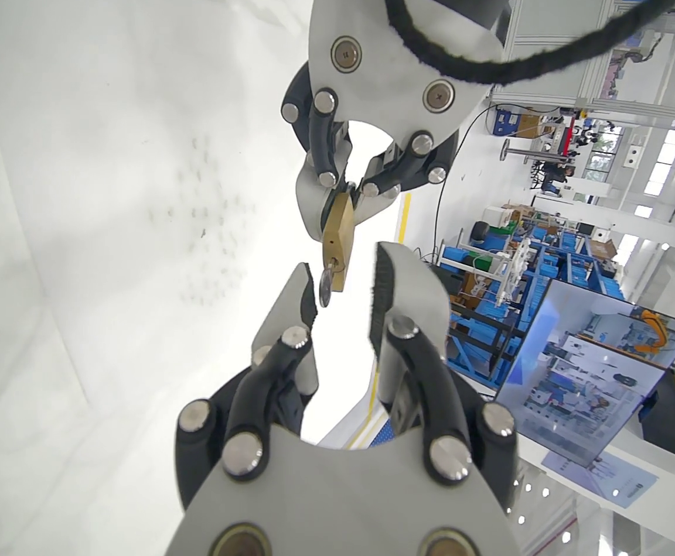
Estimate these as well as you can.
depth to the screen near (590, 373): 1.76 meters
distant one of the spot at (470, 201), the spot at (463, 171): the spot at (470, 201)
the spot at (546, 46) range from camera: 2.17 meters
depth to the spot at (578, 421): 1.91 meters
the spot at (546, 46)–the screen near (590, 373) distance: 2.68 meters
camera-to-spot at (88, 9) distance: 0.13 meters
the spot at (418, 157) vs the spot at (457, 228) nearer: the spot at (418, 157)
